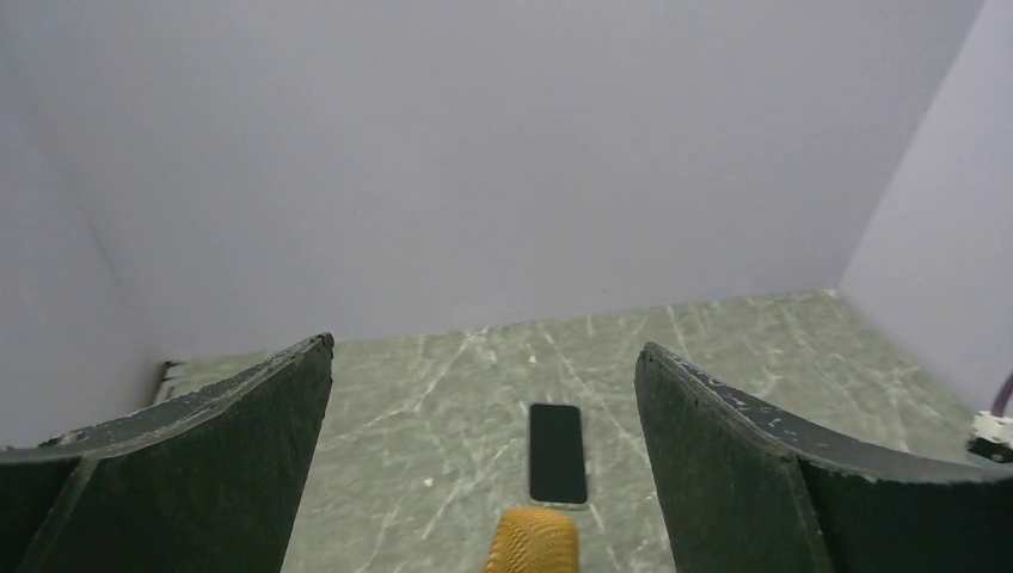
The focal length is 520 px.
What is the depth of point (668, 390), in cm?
12.0
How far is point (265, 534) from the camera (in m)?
0.108
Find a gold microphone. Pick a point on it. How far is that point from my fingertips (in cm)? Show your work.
Where the fingertips would meet: at (484, 350), depth ≈ 14.9 cm
Gold microphone: at (536, 548), depth ≈ 23.5 cm
Forward = object depth - fingertip depth = 23.5 - 14.9 = 8.6 cm
Right of the fingertips ≈ 2.1 cm
Down from the fingertips ≈ 10.1 cm
Total distance = sqrt(forward^2 + right^2 + down^2) = sqrt(8.6^2 + 2.1^2 + 10.1^2) = 13.4 cm
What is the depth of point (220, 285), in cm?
70.8
